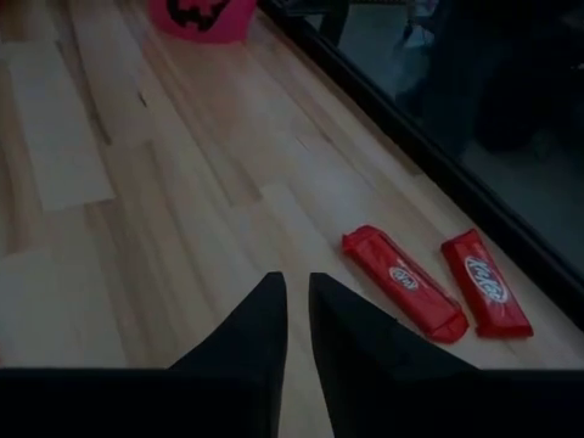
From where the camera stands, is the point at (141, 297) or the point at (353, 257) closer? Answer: The point at (141, 297).
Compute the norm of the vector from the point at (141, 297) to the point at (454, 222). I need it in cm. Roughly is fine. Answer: Roughly 24 cm.
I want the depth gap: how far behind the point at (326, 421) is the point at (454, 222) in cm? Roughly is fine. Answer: Roughly 13 cm.
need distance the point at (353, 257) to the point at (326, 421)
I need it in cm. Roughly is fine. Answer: Roughly 10 cm.
